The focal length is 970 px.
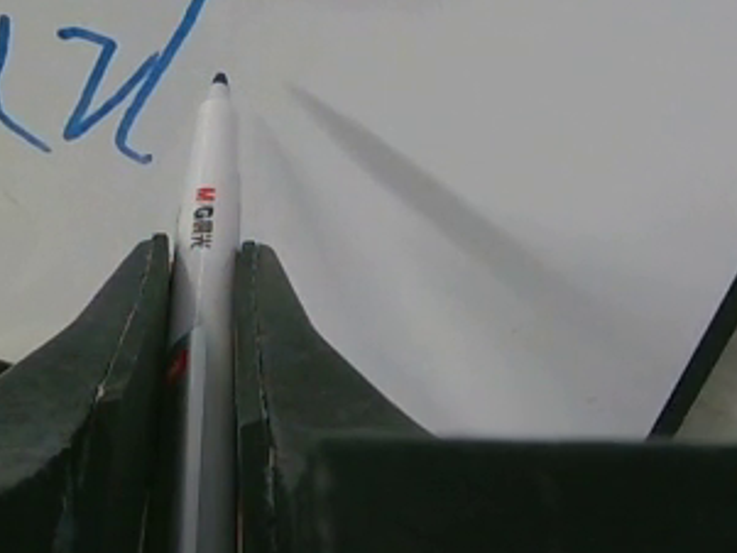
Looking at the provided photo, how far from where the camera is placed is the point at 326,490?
1.48 inches

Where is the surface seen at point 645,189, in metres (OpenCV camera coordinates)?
(0.059, -0.019, 0.217)

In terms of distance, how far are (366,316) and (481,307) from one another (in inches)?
1.08

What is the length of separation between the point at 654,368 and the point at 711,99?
70 mm

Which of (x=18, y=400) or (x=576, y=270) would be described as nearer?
(x=18, y=400)

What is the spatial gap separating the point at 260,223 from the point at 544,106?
0.069 metres

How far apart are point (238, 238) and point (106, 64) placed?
0.081 meters

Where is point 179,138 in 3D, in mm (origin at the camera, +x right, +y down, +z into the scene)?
(-43, -31, 215)

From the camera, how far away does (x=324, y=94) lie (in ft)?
0.679

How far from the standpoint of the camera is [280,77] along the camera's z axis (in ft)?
0.673

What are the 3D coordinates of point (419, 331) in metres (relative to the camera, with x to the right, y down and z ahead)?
(0.012, 0.013, 0.240)

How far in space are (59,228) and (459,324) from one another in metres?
0.100

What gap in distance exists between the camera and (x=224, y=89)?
7.14 inches

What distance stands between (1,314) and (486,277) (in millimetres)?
124

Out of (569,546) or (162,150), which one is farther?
(162,150)

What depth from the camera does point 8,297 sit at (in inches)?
9.52

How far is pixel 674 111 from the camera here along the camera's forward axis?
20.6 centimetres

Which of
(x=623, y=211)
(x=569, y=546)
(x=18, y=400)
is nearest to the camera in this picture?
(x=569, y=546)

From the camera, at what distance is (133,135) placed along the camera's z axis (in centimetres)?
21.5

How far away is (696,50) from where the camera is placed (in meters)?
0.199

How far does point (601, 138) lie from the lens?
0.211m

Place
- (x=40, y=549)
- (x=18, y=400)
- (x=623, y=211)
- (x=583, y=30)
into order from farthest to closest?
(x=623, y=211) > (x=583, y=30) > (x=18, y=400) > (x=40, y=549)

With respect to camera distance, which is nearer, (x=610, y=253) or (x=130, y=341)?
(x=130, y=341)
